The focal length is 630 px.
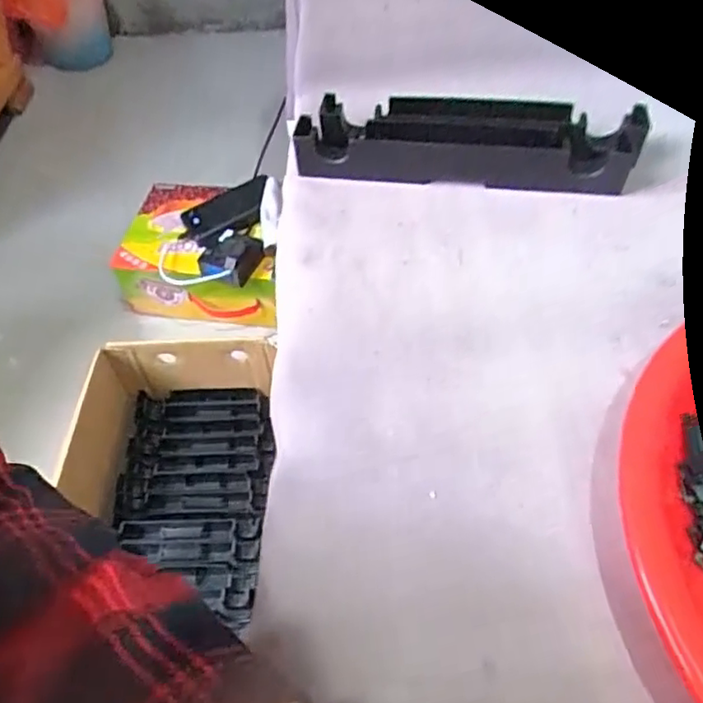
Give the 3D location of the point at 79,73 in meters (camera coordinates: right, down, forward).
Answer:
(-0.864, -0.883, 1.986)

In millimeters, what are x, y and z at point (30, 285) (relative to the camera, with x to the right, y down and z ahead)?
(-611, -126, 1192)

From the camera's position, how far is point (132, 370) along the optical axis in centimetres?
80.9

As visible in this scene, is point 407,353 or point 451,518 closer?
point 451,518

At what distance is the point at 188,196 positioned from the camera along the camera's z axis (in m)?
1.12

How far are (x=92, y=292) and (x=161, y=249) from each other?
21.0 cm

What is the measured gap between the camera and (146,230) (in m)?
1.04

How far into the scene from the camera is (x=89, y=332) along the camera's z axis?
1214mm

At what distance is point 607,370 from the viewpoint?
0.963 ft

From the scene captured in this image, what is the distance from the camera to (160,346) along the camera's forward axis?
78.1 centimetres

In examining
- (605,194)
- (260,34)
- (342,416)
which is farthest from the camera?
(260,34)

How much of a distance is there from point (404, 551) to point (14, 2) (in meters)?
2.04

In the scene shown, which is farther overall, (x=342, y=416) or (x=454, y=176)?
(x=454, y=176)

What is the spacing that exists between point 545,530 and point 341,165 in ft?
0.82

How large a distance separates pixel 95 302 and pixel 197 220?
305mm

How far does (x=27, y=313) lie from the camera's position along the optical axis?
4.001 ft

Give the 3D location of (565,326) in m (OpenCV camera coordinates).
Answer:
(0.104, -0.012, 0.306)

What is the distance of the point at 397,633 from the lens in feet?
0.76

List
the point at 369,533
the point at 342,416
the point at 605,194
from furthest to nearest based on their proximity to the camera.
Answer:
the point at 605,194, the point at 342,416, the point at 369,533

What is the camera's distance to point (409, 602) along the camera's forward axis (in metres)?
0.24

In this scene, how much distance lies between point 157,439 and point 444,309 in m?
0.59

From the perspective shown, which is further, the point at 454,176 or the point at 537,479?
the point at 454,176

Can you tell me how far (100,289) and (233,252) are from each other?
339mm
